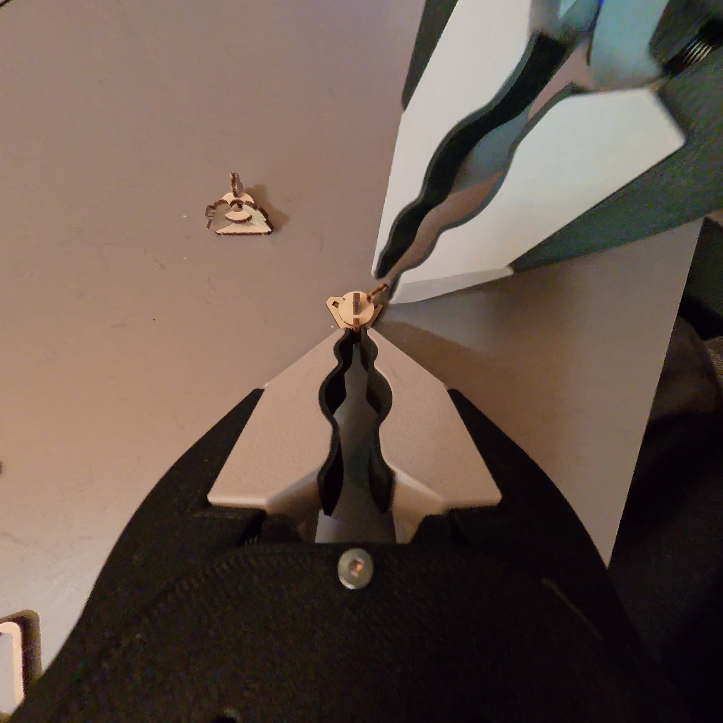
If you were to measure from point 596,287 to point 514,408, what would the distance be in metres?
0.099

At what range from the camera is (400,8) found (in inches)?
8.85

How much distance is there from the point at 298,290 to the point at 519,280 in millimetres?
130

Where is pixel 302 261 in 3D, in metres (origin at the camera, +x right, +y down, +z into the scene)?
(-0.032, -0.054, 0.165)

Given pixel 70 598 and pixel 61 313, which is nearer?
pixel 70 598

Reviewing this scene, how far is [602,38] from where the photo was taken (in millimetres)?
79

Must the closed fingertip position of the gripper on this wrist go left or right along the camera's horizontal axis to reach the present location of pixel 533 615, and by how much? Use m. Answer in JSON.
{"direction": "right", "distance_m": 0.026}

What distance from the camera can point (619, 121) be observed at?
2.52 inches

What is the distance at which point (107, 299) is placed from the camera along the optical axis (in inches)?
5.74

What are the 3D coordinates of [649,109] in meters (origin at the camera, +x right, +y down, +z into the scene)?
(0.057, -0.050, 0.060)

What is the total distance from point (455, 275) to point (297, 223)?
10.6 cm

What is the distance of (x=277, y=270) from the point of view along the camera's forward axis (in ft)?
0.531

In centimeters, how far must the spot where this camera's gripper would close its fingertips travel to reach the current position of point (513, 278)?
10.1

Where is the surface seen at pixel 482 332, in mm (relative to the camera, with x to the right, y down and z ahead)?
(67, -16, 169)

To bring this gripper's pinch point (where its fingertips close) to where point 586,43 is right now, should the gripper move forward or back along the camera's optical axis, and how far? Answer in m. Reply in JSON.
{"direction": "forward", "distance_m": 0.079}

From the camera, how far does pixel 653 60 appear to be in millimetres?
61

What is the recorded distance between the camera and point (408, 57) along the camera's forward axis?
0.701ft

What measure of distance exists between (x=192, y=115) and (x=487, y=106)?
181mm

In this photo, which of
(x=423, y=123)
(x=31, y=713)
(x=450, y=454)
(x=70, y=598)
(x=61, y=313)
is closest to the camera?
(x=31, y=713)

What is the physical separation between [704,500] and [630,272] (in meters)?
0.134

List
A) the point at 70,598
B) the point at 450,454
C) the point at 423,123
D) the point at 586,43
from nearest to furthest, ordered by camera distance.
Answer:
the point at 450,454 → the point at 423,123 → the point at 70,598 → the point at 586,43

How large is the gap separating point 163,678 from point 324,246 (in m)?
0.167

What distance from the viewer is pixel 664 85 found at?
0.059 m

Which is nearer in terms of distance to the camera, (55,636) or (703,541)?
(55,636)

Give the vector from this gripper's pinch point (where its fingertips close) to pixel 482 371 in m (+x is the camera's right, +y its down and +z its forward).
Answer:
(0.065, 0.020, 0.011)

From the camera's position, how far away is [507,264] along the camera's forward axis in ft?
0.300

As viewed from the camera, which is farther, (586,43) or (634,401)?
(586,43)
